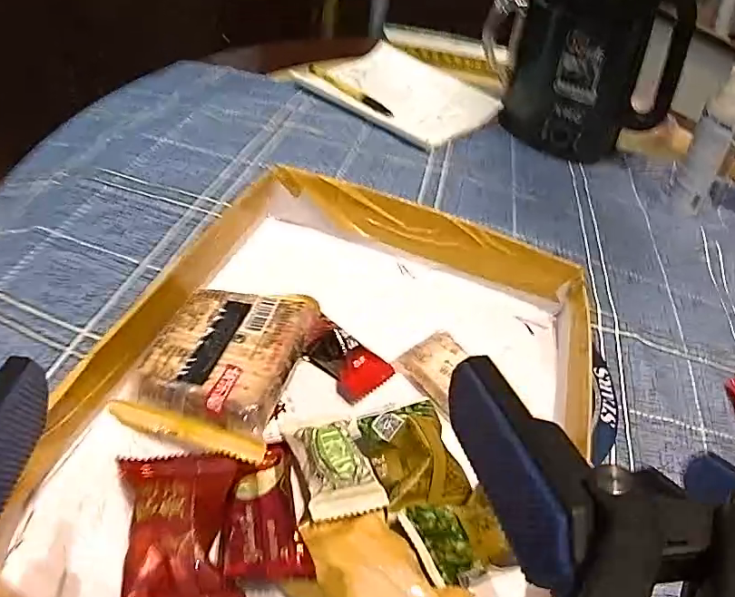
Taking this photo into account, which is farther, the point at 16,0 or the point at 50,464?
the point at 16,0

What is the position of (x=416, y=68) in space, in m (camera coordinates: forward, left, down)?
(0.644, -0.068, -0.277)

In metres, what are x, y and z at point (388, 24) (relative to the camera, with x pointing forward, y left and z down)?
(1.880, -0.112, -0.993)

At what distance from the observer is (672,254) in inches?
19.09

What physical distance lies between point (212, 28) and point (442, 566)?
149.8cm

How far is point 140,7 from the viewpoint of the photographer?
114.9cm

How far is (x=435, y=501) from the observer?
9.14 inches

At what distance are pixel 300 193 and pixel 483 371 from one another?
286 mm

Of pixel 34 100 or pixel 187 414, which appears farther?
pixel 34 100

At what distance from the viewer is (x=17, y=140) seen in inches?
43.07

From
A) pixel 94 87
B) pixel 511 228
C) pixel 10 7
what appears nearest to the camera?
pixel 511 228

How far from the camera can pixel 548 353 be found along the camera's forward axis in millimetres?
348

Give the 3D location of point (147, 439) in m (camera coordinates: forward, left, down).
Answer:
(0.242, 0.099, 0.069)

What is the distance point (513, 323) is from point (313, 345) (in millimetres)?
140

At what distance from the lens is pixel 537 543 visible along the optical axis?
0.263ft

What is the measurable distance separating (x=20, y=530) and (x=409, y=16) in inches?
78.18

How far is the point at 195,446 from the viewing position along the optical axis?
24.5 cm

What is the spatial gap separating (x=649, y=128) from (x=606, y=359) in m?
0.37

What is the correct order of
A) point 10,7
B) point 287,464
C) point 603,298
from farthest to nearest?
point 10,7, point 603,298, point 287,464

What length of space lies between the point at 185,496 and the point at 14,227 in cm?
26.7

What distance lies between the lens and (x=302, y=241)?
14.83 inches

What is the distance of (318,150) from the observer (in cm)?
48.5

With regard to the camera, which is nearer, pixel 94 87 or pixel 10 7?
pixel 10 7
